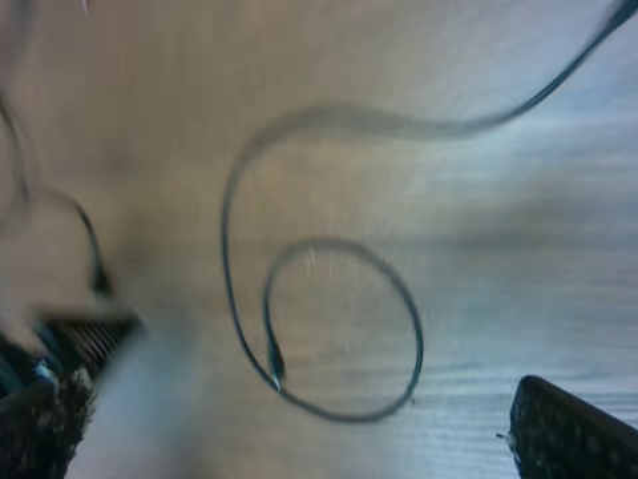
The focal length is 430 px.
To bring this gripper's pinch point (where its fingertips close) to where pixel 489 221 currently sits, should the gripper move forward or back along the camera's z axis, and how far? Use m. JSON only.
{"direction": "forward", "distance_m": 0.195}

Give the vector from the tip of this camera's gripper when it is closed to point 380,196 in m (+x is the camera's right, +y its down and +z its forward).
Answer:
(0.049, -0.066, 0.225)

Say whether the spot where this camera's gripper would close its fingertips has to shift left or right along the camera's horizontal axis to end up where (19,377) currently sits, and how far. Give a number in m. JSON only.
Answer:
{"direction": "left", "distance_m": 0.188}

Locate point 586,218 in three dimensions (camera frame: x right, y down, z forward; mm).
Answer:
(163, -13, 266)

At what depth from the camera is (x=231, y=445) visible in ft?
1.390

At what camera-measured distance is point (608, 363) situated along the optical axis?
0.894 ft

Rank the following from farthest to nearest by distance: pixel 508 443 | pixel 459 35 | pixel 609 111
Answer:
pixel 508 443 → pixel 459 35 → pixel 609 111

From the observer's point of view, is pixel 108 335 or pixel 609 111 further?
pixel 108 335

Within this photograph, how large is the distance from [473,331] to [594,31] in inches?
7.82

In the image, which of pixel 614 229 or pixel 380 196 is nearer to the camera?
pixel 614 229

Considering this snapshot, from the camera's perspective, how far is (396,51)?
0.984ft

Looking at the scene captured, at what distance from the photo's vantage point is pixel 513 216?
28.3 cm

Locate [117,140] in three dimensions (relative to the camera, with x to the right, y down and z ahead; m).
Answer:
(-0.206, -0.101, 0.432)

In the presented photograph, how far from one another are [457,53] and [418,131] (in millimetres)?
54

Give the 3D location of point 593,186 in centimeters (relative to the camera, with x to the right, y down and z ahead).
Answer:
(16.4, -3.2, 26.2)

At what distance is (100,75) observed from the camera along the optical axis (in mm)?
431

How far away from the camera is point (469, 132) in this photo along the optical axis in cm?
28.7

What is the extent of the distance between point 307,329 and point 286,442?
0.115 m

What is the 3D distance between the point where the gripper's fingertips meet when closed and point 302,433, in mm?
320

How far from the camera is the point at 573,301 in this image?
276 millimetres

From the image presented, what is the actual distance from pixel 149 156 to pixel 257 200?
132 mm

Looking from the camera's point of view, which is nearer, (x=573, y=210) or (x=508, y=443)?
(x=573, y=210)

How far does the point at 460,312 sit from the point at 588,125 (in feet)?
0.463

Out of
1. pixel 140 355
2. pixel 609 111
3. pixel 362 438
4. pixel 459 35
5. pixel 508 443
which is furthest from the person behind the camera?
pixel 140 355

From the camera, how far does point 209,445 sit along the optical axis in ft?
1.433

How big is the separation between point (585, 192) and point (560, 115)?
0.049 m

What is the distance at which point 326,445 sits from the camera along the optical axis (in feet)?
1.225
